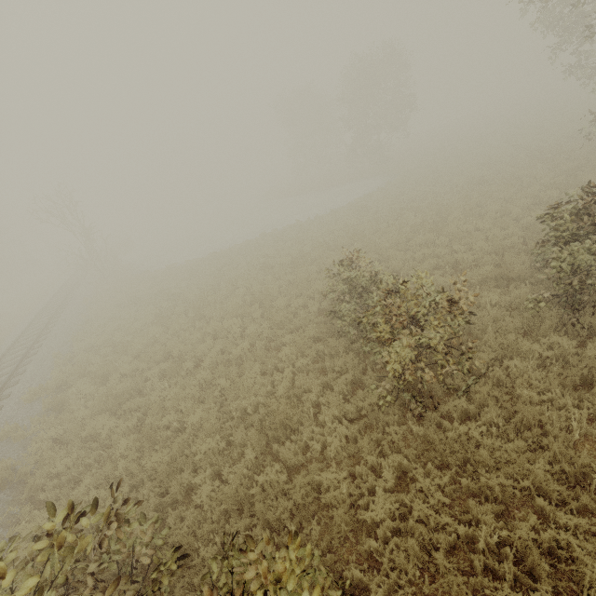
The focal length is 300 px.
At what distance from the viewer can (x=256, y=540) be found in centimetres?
511

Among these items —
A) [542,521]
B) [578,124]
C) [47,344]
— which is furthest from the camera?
[578,124]

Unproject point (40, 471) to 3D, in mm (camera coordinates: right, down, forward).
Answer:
(-6653, 4487, 7699)

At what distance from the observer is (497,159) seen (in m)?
20.1

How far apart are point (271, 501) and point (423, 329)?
4.26 meters

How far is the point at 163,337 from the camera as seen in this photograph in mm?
12266

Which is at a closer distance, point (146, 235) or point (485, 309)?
point (485, 309)

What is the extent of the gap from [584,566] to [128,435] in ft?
30.4

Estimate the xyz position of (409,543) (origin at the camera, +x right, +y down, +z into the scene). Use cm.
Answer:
(153, 337, 409)

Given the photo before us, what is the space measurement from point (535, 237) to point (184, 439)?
11954mm

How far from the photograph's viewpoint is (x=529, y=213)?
40.7ft

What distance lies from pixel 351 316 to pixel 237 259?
12.8m

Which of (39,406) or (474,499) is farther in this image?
(39,406)

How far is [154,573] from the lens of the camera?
3.26 meters

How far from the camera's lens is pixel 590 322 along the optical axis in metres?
6.54

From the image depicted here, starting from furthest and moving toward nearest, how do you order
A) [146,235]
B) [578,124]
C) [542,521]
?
[146,235], [578,124], [542,521]

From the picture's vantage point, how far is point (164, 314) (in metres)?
15.5

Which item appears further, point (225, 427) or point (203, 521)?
point (225, 427)

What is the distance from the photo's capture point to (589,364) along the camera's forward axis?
18.2 ft

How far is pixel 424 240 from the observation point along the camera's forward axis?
44.1 ft
